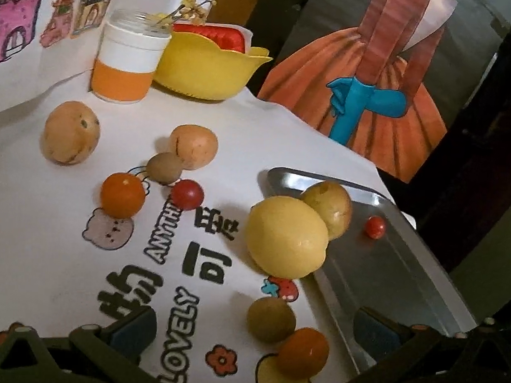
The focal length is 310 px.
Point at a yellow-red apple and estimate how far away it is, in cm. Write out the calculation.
Pixel: (327, 209)
Edges: (316, 184), (347, 229)
Size in pixels = sqrt((347 - 316)**2 + (229 - 184)**2) = 55 px
Physical size ~ 4.9 cm
Distance from the camera = focal length * physical size / size in pixels = 310 * 4.9 / 55 = 27.6 cm
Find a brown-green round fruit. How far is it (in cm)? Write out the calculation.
Pixel: (270, 319)
Edges: (246, 326), (295, 314)
Size in pixels = sqrt((295 - 246)**2 + (326 - 314)**2) = 50 px
Physical size ~ 2.9 cm
Distance from the camera = focal length * physical size / size in pixels = 310 * 2.9 / 50 = 18.0 cm
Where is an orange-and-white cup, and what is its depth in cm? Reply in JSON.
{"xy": [127, 65], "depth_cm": 29.5}
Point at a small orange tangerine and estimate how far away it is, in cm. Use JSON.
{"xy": [303, 352], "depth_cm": 15.8}
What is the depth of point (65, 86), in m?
0.265
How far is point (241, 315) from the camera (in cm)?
18.7
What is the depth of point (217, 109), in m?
0.443
